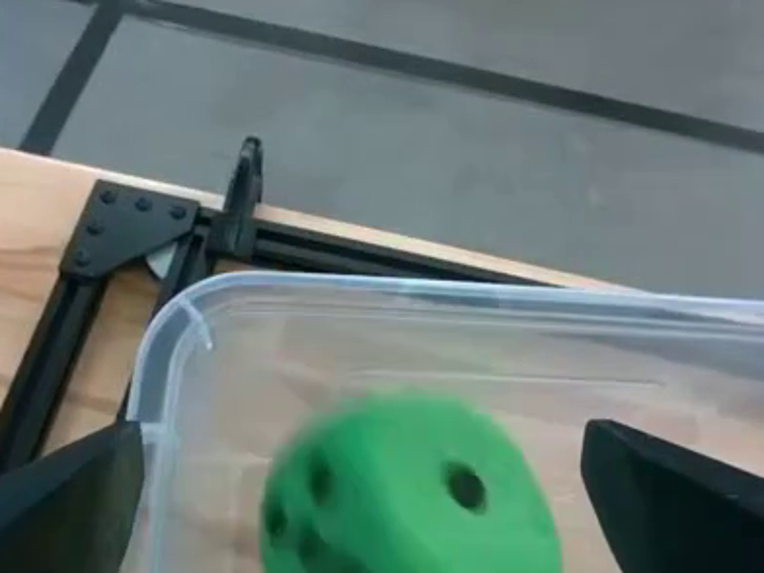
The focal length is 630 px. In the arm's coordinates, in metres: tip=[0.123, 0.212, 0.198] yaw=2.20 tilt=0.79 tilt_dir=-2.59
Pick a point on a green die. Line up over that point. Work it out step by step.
Green die: pixel (410, 540)
Where the gripper would land: (297, 559)
Error right in the image ~ 0.023 m
Error up in the image ~ -0.008 m, after correcting for the viewing angle (in raw pixels, the point is above the landing spot)
Image right, in the arm's axes = (cos(yaw), sin(yaw)) = (cos(2.20), sin(2.20)) = (-0.589, 0.808)
Image up, in the arm's axes = (-sin(yaw), cos(yaw)) = (-0.808, -0.589)
Move = error right * image right + error up * image up = 0.023 * (-0.589, 0.808) + (-0.008) * (-0.808, -0.589) = (-0.007, 0.023) m
New position = tip + move = (0.123, 0.212) + (-0.007, 0.023) = (0.116, 0.235) m
Distance to move = sqrt((-0.007)**2 + 0.023**2) = 0.024 m
Already lined up (within 0.02 m)? 0.024 >= 0.02, so no
